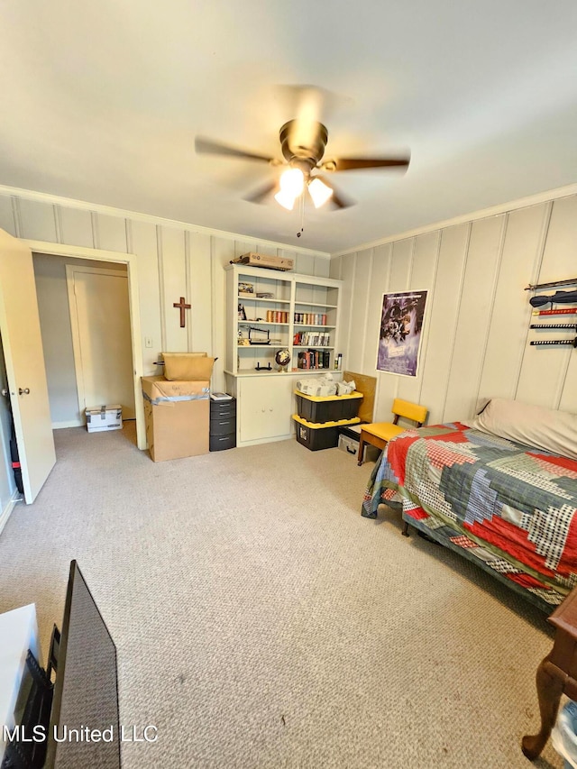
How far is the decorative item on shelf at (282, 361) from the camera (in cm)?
390.0
